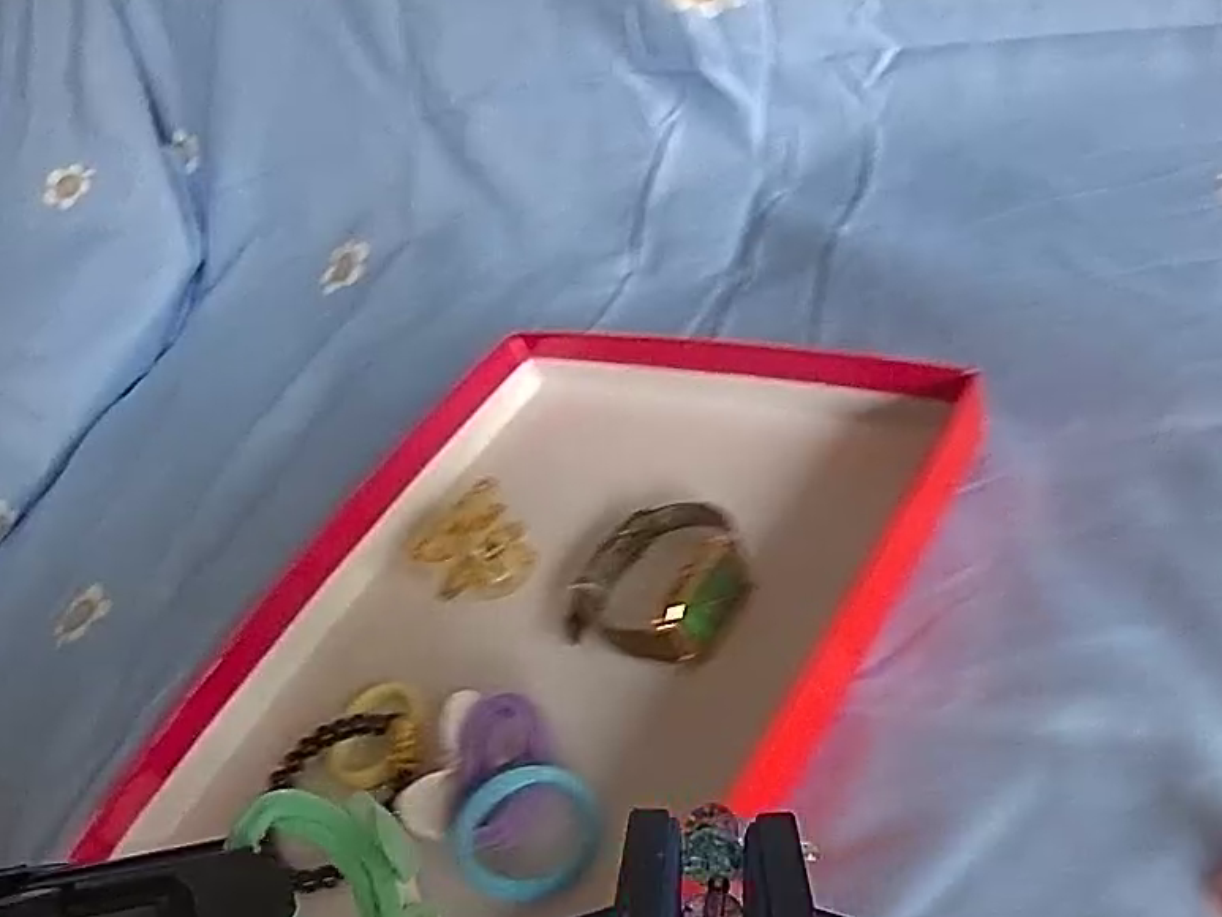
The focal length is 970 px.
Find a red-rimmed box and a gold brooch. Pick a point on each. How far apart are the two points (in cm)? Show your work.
Red-rimmed box: pixel (833, 454), depth ≈ 32.8 cm
Gold brooch: pixel (482, 554), depth ≈ 33.4 cm
Offset across the image ≈ 12.6 cm
Depth offset = 33.4 - 32.8 = 0.6 cm
Straight-line distance = √(offset across the image² + depth offset²) = √(12.6² + 0.6²) = 12.6 cm
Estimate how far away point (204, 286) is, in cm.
75.4
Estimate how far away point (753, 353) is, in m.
0.345
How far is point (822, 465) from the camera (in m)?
0.327
